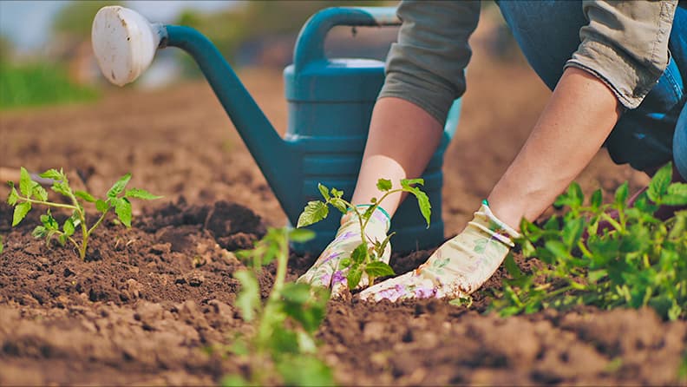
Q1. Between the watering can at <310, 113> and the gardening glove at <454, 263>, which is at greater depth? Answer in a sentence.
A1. The farther one is the watering can.

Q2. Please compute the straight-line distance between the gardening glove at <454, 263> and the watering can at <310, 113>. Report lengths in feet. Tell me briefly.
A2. 1.3 feet or so.

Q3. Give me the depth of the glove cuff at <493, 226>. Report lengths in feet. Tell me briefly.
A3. Close to 4.5 feet.

